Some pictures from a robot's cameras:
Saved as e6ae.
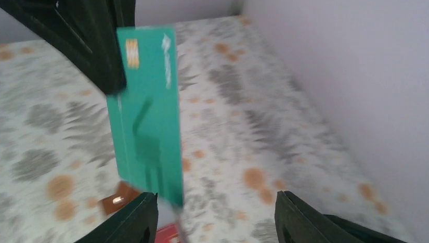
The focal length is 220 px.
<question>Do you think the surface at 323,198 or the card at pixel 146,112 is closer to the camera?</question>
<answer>the card at pixel 146,112</answer>
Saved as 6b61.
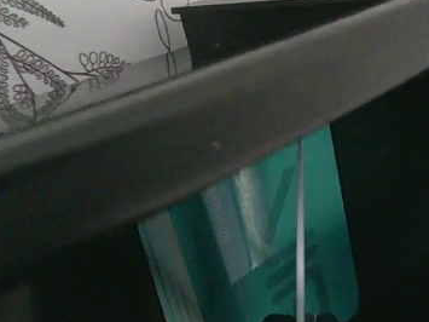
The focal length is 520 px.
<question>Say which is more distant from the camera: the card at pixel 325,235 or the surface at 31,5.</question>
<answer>the card at pixel 325,235</answer>
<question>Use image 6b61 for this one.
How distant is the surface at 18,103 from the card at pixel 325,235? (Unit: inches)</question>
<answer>approximately 3.5 inches</answer>
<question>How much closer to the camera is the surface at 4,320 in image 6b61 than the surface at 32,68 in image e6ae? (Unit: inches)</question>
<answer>13.2 inches</answer>
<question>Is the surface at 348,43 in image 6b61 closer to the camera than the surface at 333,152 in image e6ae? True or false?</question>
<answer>true</answer>
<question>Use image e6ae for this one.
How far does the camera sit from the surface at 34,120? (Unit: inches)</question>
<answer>approximately 15.9 inches</answer>
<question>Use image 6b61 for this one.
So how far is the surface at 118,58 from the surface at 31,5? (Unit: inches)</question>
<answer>approximately 0.9 inches</answer>
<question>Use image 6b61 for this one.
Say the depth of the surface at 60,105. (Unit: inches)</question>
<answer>approximately 4.6 inches</answer>
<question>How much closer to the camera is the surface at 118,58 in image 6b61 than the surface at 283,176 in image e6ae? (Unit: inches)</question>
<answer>13.1 inches</answer>
